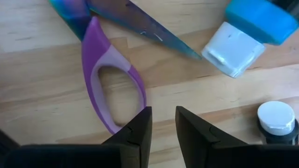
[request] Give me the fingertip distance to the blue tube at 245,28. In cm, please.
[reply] 7.0 centimeters.
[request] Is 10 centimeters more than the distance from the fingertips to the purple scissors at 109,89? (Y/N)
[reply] Y.
